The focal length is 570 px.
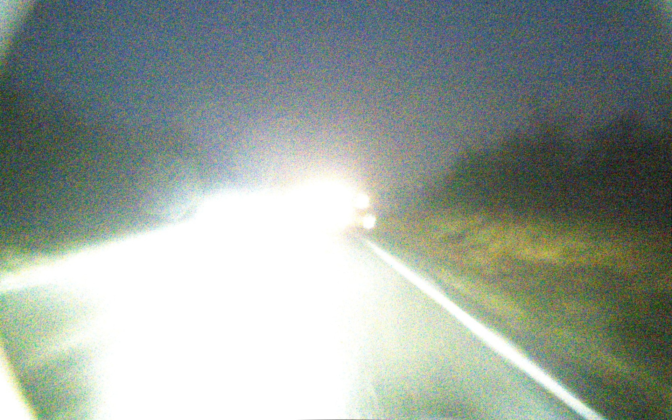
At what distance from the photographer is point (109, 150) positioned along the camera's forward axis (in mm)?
34310

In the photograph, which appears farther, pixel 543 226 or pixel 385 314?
pixel 543 226

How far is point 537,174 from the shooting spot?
2077 centimetres

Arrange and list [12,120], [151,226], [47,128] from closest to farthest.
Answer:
[12,120] → [47,128] → [151,226]

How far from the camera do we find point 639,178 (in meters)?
14.3

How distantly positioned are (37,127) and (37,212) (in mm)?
7108

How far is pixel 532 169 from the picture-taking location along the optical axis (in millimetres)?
23081

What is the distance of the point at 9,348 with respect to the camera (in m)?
6.08

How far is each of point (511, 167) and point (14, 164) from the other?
1936 centimetres

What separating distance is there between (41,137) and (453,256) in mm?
19463

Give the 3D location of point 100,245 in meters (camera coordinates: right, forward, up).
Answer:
(-8.63, 20.24, -1.33)

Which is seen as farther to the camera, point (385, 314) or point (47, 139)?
point (47, 139)

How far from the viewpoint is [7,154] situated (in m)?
19.7

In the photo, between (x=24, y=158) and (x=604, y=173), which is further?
(x=24, y=158)

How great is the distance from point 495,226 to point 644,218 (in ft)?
30.6

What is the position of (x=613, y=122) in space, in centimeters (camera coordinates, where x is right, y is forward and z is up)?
(858, 1780, 253)

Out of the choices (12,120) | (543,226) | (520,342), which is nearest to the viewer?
(520,342)

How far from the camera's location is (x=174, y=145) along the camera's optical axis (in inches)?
1661

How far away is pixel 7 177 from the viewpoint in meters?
19.9

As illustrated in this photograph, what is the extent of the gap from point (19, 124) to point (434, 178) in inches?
965

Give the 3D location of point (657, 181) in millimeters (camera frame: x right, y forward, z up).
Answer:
(6928, 12381, 535)

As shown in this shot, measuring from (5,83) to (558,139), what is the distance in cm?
2495

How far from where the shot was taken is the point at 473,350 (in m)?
6.32
